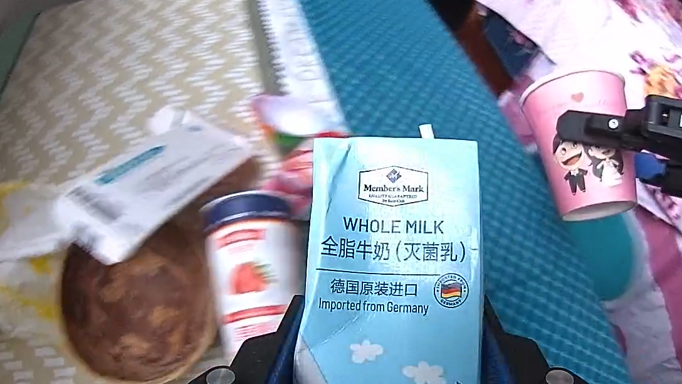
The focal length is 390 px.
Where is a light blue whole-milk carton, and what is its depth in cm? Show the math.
Position in the image: (389, 324)
Edge pixels: (298, 336), (481, 343)
Size in pixels = √((481 - 298)² + (343 - 336)²) = 183 px
Real size ≈ 4.7 cm
Depth = focal length · real size / size in pixels = 390 · 4.7 / 183 = 10.0 cm
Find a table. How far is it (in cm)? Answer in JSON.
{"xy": [398, 66], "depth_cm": 38.7}
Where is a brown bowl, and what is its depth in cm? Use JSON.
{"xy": [138, 311], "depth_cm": 19.4}
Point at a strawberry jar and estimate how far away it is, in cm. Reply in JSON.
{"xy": [248, 267], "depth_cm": 18.5}
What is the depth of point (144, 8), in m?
0.328
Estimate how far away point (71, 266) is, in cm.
16.7
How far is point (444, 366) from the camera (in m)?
0.091
